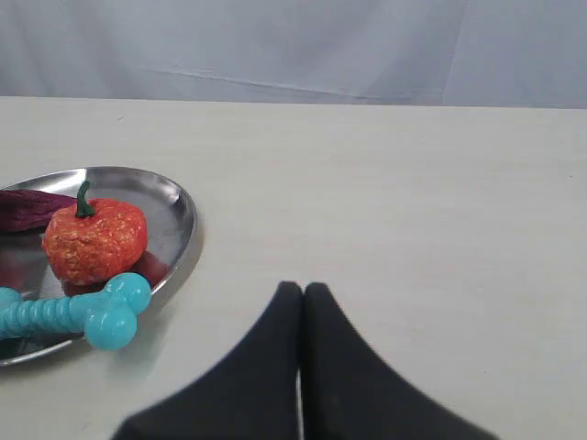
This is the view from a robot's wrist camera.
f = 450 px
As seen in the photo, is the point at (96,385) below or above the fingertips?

below

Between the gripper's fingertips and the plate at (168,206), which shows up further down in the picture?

the gripper's fingertips

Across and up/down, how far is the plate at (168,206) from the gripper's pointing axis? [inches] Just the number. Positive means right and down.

[-4.9, 3.6]

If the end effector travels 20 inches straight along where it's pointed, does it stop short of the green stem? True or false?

false

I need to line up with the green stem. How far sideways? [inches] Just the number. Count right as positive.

-6.6

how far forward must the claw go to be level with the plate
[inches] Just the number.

12.9

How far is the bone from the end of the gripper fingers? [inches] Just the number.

8.5

